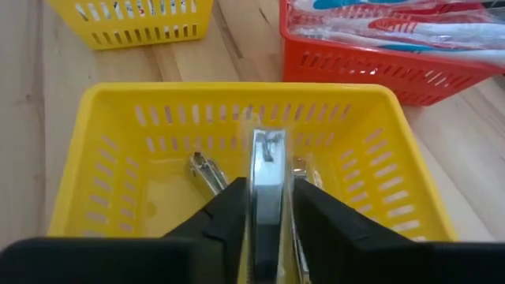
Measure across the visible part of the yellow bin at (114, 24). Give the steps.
Real size ≈ 9.4 cm
Edges: (69, 24), (207, 24)
Apparent size = 207 - 69 = 138 px
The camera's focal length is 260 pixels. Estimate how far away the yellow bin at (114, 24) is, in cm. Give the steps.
Depth = focal length · real size / apparent size = 260 · 9.4 / 138 = 17.7 cm
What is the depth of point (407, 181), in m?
0.122
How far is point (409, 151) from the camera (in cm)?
12.2
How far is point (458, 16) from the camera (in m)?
0.177
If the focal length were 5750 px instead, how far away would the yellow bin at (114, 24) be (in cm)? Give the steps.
Depth = focal length · real size / apparent size = 5750 · 9.4 / 138 = 391.7 cm
